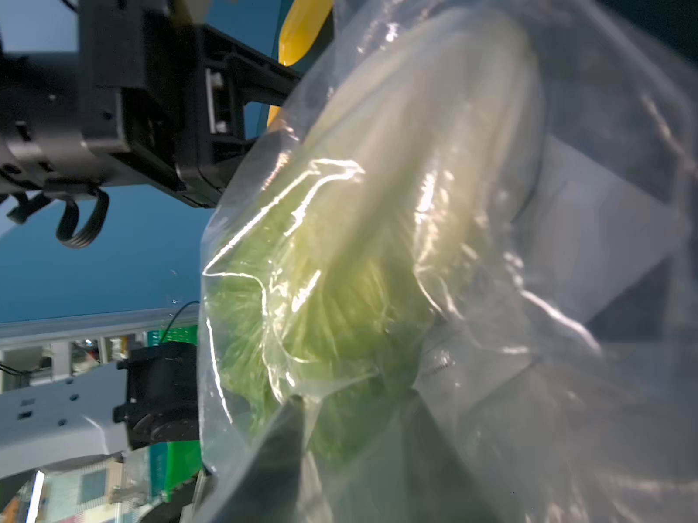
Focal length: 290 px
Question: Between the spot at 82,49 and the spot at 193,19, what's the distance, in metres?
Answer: 0.042 metres

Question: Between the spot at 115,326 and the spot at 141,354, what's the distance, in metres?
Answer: 0.390 metres

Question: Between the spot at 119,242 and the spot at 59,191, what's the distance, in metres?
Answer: 0.489 metres

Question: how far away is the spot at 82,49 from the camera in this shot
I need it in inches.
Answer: 3.4 inches

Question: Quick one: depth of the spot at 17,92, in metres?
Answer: 0.101 metres

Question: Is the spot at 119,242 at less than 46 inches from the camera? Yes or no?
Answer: yes

